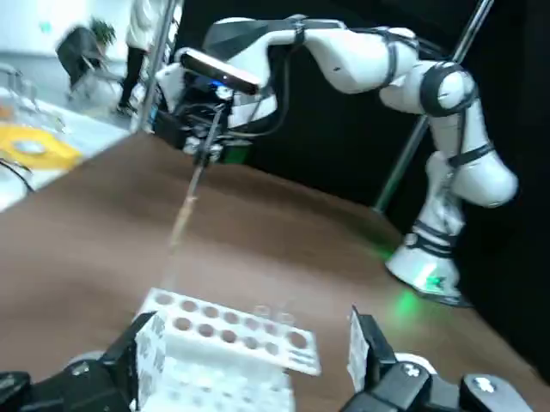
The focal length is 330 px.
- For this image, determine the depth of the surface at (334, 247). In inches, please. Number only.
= 40.0
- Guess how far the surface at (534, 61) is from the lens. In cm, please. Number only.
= 106.6
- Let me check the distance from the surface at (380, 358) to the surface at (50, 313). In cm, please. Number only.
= 49.4
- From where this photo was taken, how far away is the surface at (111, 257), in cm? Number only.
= 60.2
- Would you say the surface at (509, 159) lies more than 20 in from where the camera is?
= Yes.
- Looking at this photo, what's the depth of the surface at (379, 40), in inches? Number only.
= 21.9
